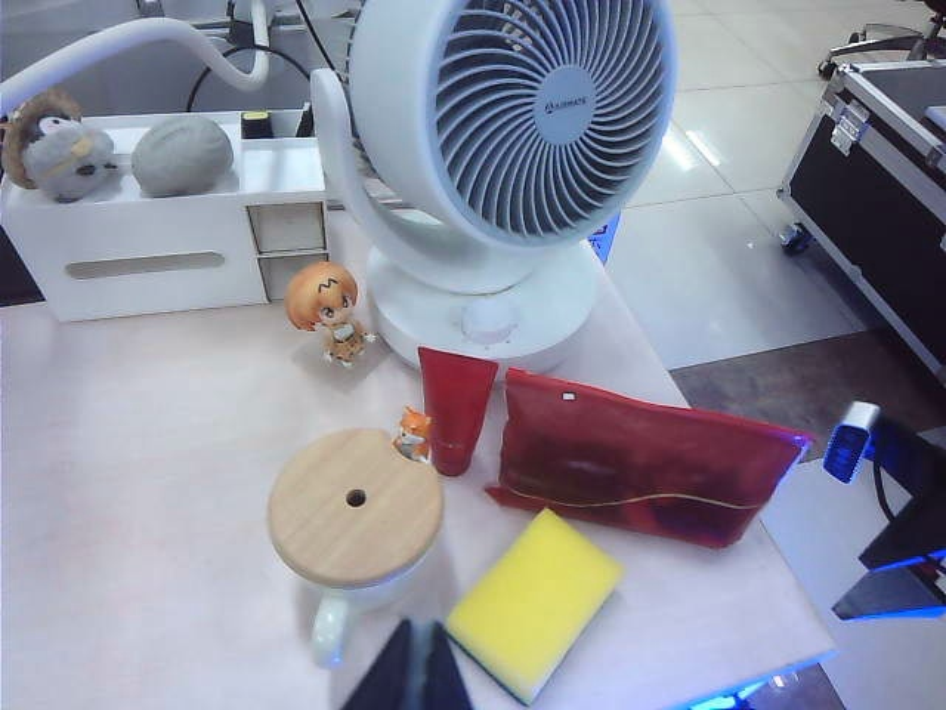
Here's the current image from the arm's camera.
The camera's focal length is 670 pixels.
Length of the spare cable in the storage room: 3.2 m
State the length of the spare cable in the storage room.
3.2 m

how far do the fingers have to go forward to get to the round wooden lid at (355, 508)
I need it in inches.
9.5 inches

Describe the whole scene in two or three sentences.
A pale tabletop holds a white fan, a covered mug, a yellow sponge, a red tube, a red pouch and a small orange-haired figurine. A white organizer with a plush bird and a grey rounded object on top stands at the back left. Beyond the table there is a shiny tiled floor and a black case with metal edges.

How far should the hand move laterally to line up with the round wooden lid at (355, 508)? I need it in inches.
2.8 inches left

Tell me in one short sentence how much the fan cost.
The photo can't show what the fan cost, so I can't tell.

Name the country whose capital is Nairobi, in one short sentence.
Nairobi is the capital of Kenya.

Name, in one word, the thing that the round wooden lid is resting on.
Mug

